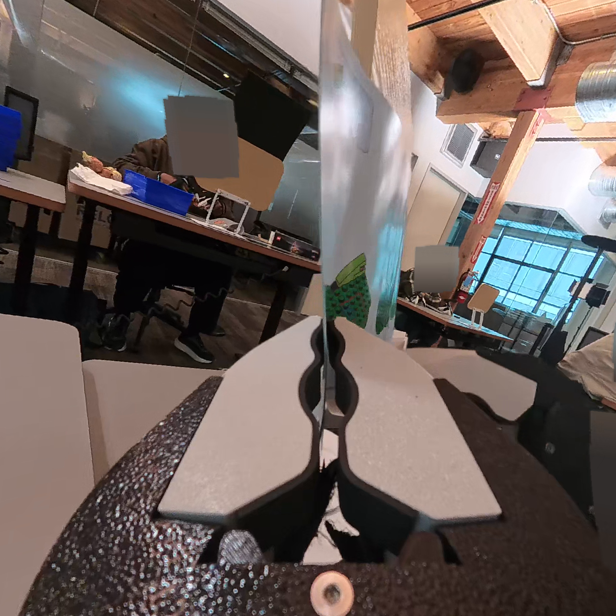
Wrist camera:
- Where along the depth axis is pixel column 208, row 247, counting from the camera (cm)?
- 163.7 cm
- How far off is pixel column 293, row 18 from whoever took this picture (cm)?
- 360.1 cm
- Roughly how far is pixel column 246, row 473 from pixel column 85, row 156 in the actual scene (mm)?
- 1948 mm
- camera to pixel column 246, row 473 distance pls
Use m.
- 0.068 m
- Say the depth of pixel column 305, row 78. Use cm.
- 389.0 cm
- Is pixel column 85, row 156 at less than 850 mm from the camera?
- nope
